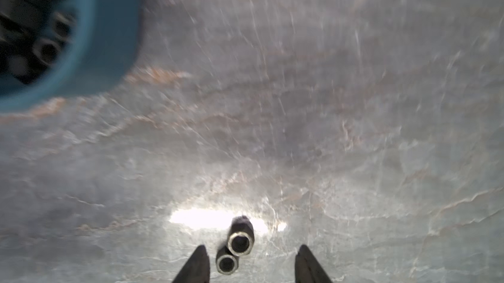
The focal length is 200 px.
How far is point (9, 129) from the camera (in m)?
0.150
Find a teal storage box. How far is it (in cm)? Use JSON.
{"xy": [95, 59], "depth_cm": 10.1}
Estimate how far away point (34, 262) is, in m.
0.165
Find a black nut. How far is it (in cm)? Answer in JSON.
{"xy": [241, 235], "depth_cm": 16.5}
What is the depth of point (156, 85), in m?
0.152
